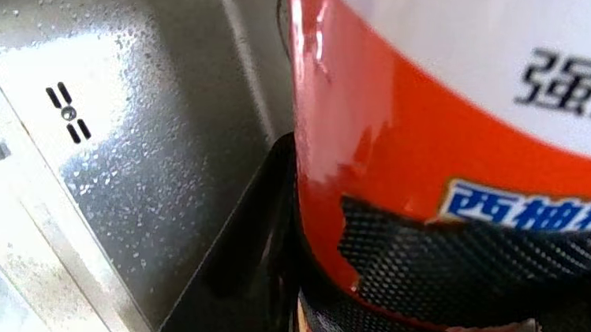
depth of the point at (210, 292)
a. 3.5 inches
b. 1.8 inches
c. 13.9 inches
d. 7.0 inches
a
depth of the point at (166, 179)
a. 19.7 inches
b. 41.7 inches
a
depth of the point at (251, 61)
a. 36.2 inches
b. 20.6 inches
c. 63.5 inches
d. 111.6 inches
b
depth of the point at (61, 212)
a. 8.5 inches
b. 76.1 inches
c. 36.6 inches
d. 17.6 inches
d
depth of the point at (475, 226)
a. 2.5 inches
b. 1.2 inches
a
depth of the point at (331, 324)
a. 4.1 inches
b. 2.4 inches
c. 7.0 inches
a
